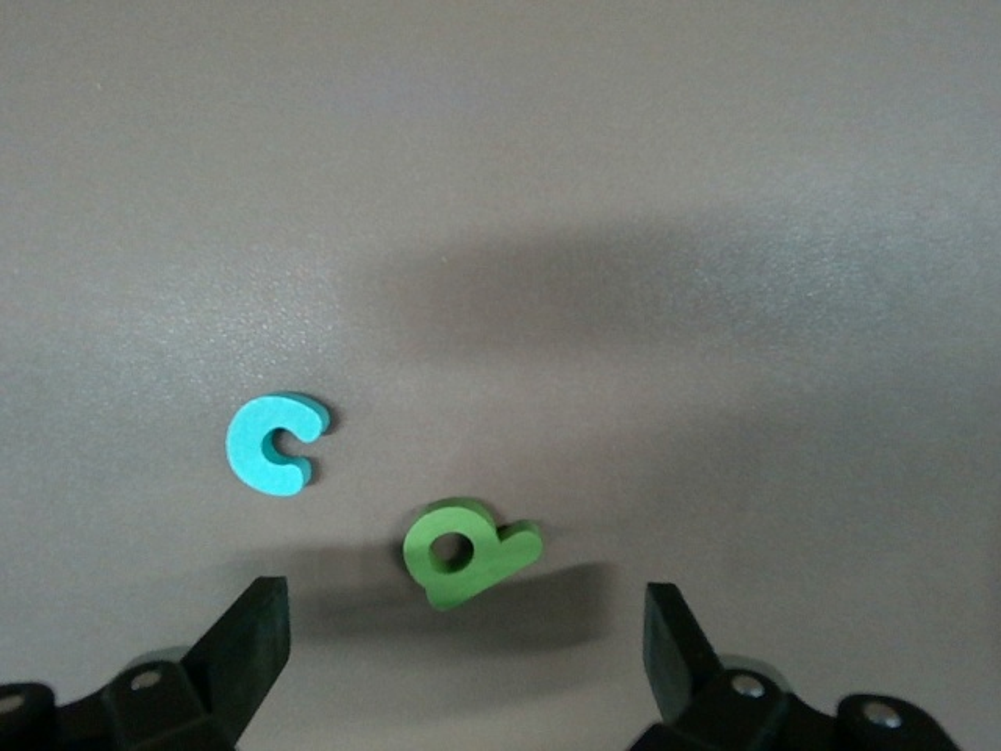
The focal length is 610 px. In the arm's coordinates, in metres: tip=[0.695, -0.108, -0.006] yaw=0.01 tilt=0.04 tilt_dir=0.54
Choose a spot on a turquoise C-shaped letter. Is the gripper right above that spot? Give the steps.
Turquoise C-shaped letter: at (272, 473)
Spot straight below the gripper: (467, 611)
Error right in the picture ≈ -0.047 m
Error up in the picture ≈ 0.042 m
Picture right, in the arm's axes = (cos(yaw), sin(yaw)) = (cos(0.01), sin(0.01)) = (1.000, 0.010)
Picture up, in the arm's axes = (-sin(yaw), cos(yaw)) = (-0.010, 1.000)
Move = error right × picture right + error up × picture up = -0.047 × (1.000, 0.010) + 0.042 × (-0.010, 1.000) = (-0.047, 0.042) m
Target = tip + move = (0.695, -0.108) + (-0.047, 0.042) = (0.648, -0.066) m
Length of the move = √((-0.047)² + 0.042²) = 0.063 m
Lined up (within 0.02 m)? 0.063 ≥ 0.02, so no
